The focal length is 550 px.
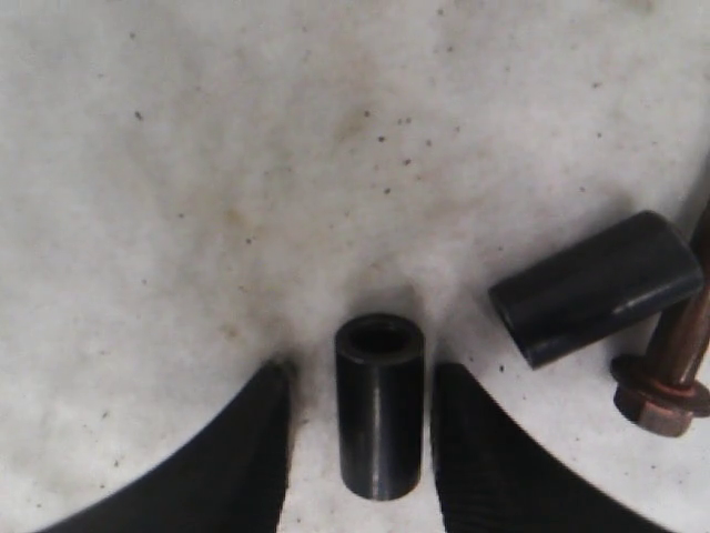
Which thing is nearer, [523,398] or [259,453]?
[259,453]

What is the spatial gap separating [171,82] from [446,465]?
8.8 cm

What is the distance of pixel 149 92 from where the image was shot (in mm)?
93

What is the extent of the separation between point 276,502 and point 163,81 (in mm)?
78

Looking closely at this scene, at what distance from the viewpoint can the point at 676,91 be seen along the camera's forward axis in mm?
100

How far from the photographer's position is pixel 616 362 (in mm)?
119

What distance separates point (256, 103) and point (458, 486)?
7.7cm

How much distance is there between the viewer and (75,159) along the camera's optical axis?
0.317ft

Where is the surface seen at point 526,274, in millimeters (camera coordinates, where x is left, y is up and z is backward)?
(-33, -6, -105)

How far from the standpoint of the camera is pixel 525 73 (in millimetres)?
97

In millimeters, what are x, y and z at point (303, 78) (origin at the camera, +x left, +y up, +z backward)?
(9, 28, -94)

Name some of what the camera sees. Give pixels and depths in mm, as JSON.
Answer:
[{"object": "rusty bolt", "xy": [666, 379], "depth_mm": 112}, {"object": "black sleeve", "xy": [379, 405], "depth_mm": 103}]

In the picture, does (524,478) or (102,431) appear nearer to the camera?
(524,478)

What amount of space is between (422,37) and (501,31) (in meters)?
0.014

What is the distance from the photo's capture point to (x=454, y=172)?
0.339ft

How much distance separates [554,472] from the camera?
75 millimetres

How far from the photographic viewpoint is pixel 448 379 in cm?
10.7

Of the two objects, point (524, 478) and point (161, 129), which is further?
point (161, 129)
